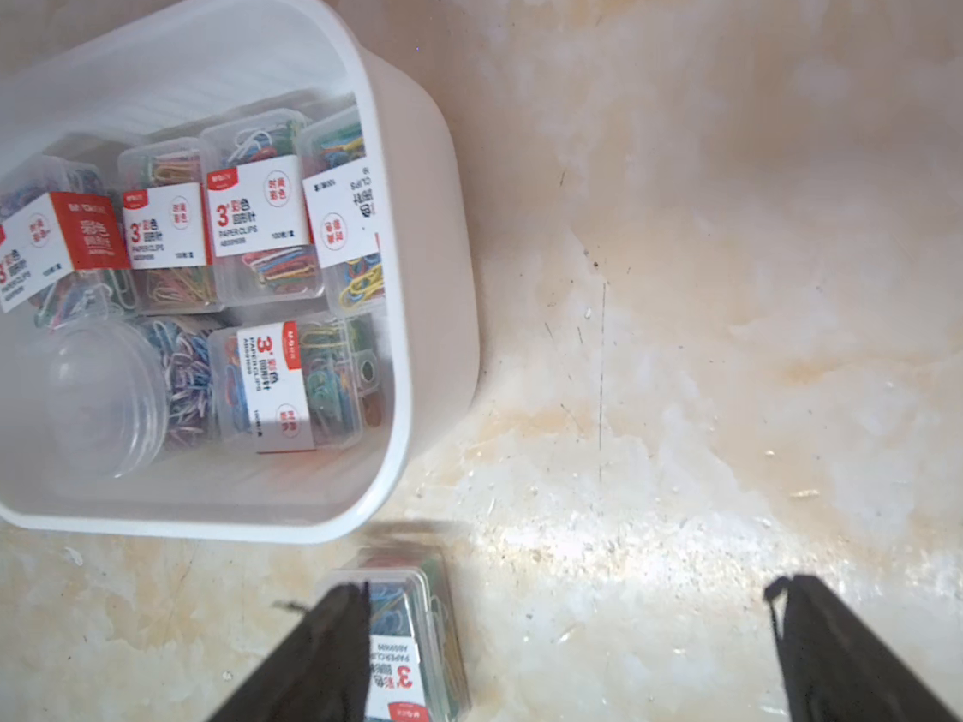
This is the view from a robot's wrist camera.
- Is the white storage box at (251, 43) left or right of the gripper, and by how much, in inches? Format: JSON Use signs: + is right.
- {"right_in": -4.4}
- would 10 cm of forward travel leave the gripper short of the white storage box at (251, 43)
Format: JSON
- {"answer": true}
